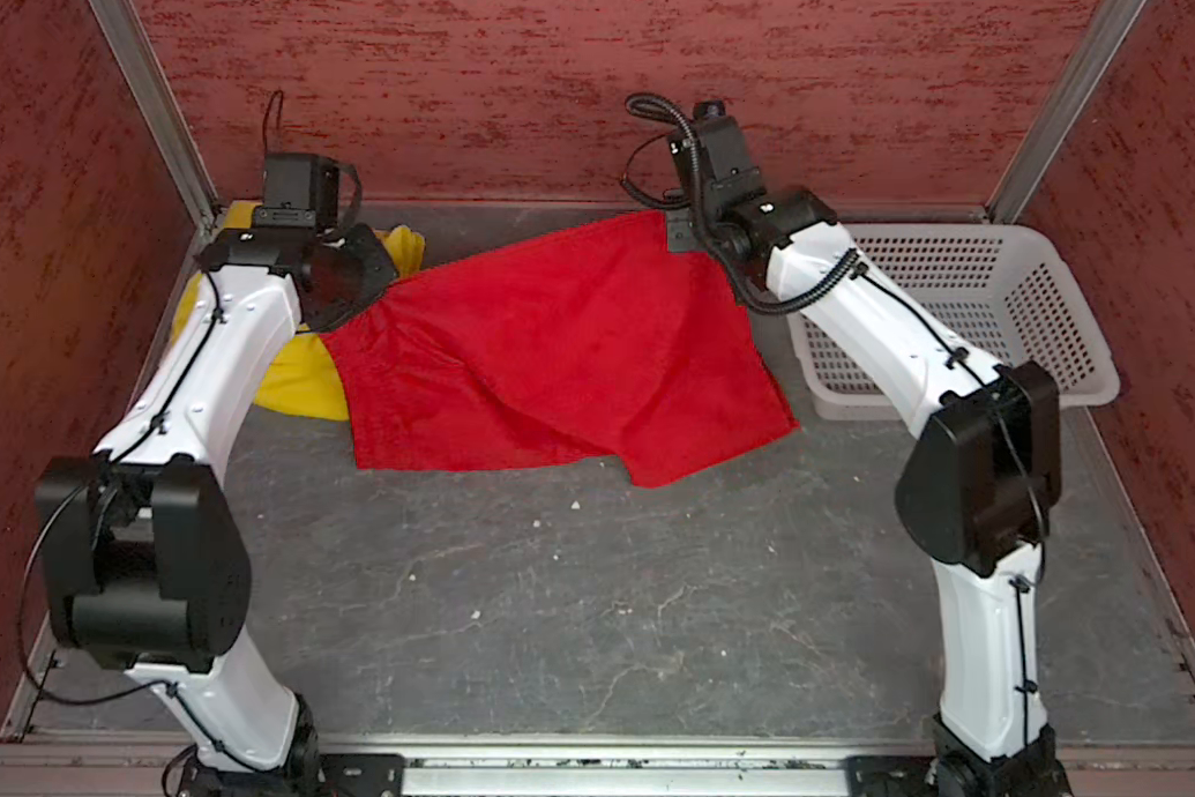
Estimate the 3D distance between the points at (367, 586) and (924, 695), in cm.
57.1
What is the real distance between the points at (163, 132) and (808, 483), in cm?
96.8
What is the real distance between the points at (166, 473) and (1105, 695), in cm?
88.4
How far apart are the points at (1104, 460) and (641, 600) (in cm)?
62.8
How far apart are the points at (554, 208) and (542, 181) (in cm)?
4.4
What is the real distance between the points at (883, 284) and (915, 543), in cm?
18.6
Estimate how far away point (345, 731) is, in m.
0.794
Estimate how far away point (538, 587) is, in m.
0.887
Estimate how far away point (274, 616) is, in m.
0.860
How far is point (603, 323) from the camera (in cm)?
95.0
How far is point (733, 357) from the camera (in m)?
1.008
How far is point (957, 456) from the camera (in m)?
0.517
